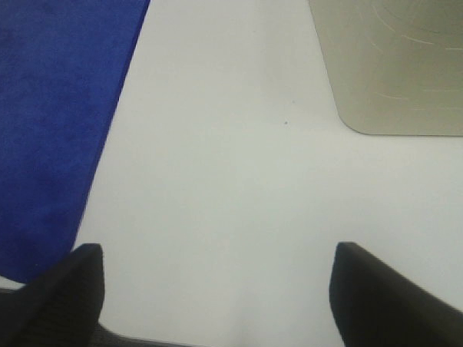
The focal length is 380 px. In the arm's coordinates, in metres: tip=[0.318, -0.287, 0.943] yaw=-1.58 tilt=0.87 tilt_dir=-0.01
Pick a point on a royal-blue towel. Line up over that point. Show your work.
Royal-blue towel: pixel (51, 59)
Spot straight below the gripper: (211, 337)
Offset right in the image ≈ -0.177 m
Offset up in the image ≈ 0.286 m
Image right, in the arm's axes = (cos(yaw), sin(yaw)) = (cos(-1.58), sin(-1.58)) = (-0.009, -1.000)
Image up, in the arm's axes = (-sin(yaw), cos(yaw)) = (1.000, -0.009)
Move = offset right · image right + offset up · image up = -0.177 · (-0.009, -1.000) + 0.286 · (1.000, -0.009) = (0.288, 0.174) m
Goal = tip + move = (0.318, -0.287) + (0.288, 0.174) = (0.606, -0.113) m
Distance to move = √(0.288² + 0.174²) = 0.336 m
Lined up before moving (within 0.02 m)? 0.336 ≥ 0.02, so no
